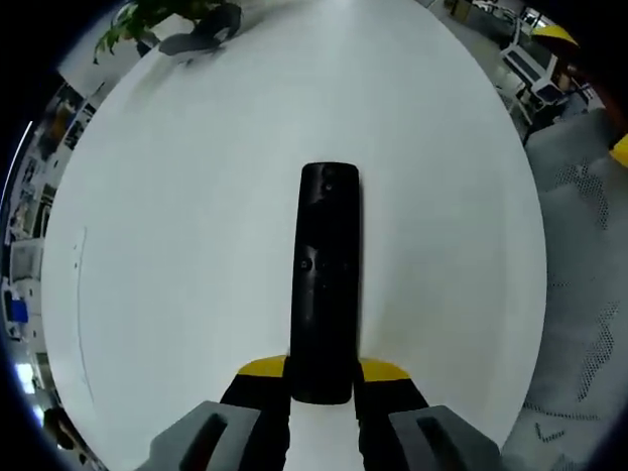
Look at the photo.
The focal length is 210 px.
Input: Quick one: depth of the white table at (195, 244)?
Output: 15.2 cm
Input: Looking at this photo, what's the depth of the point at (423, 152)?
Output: 15.1 cm
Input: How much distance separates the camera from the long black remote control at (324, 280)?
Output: 11.1 cm
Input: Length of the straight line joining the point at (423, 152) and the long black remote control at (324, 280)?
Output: 13.3 cm
